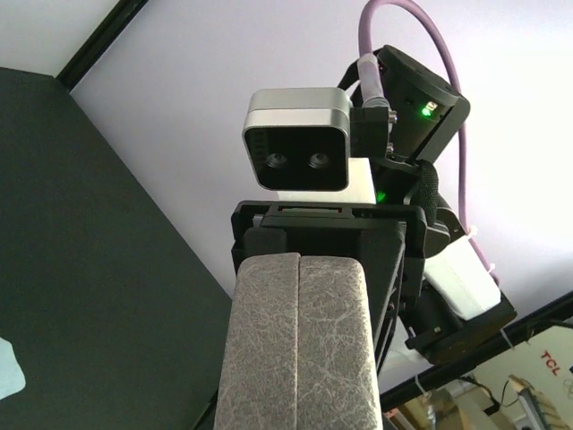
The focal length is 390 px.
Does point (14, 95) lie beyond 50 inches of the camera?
No.
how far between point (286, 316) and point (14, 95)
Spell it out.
Thirty-three inches.
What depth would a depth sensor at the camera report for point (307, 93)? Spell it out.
Six inches.
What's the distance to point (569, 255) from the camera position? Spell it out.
Twenty-eight inches.
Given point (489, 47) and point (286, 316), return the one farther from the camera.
Point (489, 47).
